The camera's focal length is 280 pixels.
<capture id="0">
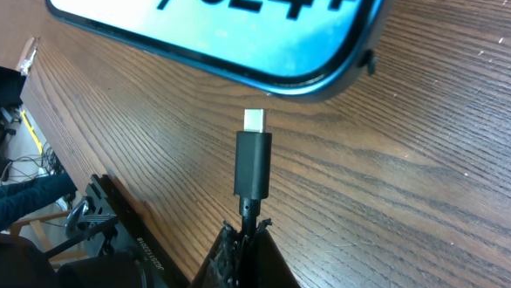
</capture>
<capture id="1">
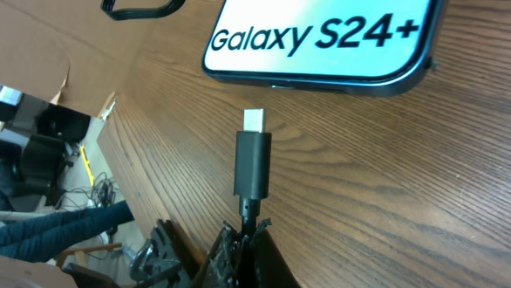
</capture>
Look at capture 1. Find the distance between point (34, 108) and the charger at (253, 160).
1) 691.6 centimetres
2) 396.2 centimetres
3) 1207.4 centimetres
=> 2) 396.2 centimetres
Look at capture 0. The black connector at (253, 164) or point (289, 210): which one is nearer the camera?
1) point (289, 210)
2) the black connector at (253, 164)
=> 2) the black connector at (253, 164)
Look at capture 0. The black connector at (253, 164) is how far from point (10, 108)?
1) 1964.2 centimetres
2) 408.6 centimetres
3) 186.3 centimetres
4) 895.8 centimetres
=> 2) 408.6 centimetres
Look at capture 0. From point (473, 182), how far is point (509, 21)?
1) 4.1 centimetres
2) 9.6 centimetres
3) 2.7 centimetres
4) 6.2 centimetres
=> 2) 9.6 centimetres
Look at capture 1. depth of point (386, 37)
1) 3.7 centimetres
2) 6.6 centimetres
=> 2) 6.6 centimetres
